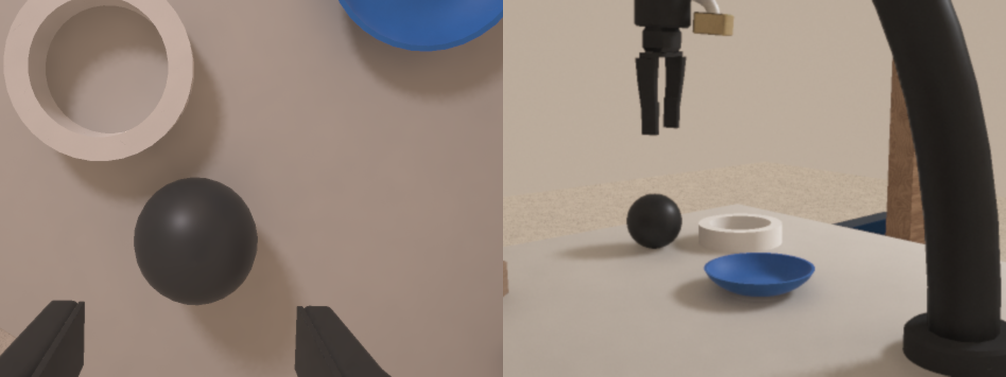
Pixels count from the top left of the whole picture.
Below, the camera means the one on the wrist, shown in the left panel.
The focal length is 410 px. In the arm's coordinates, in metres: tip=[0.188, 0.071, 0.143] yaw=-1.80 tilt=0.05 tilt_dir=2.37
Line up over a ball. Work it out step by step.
Ball: at (195, 240)
Going straight down, the gripper lands at: (197, 237)
Gap right in the picture: about -0.001 m
Gap up in the picture: about -0.002 m
Picture right, in the arm's axes = (cos(yaw), sin(yaw)) = (cos(-1.80), sin(-1.80)) = (-0.227, -0.974)
Picture up, in the arm's axes = (-sin(yaw), cos(yaw)) = (0.974, -0.227)
Move = gap right * picture right + gap up * picture up = -0.001 * (-0.227, -0.974) + (-0.002) * (0.974, -0.227) = (-0.002, 0.001) m
New position = tip + move = (0.188, 0.071) + (-0.002, 0.001) = (0.186, 0.072) m
Length of the move = sqrt((-0.002)^2 + 0.001^2) = 0.002 m
Lined up before the move (within 0.02 m)? 0.002 < 0.02, so yes
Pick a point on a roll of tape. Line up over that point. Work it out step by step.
Roll of tape: at (38, 39)
Going straight down, the gripper lands at: (197, 237)
Gap right in the picture: about -0.091 m
Gap up in the picture: about 0.093 m
Picture right, in the arm's axes = (cos(yaw), sin(yaw)) = (cos(-1.80), sin(-1.80)) = (-0.227, -0.974)
Picture up, in the arm's axes = (-sin(yaw), cos(yaw)) = (0.974, -0.227)
Move = gap right * picture right + gap up * picture up = -0.091 * (-0.227, -0.974) + 0.093 * (0.974, -0.227) = (0.111, 0.068) m
New position = tip + move = (0.188, 0.071) + (0.111, 0.068) = (0.299, 0.139) m
Length of the move = sqrt(0.111^2 + 0.068^2) = 0.130 m
Lined up before the move (within 0.02 m)? 0.130 >= 0.02, so no
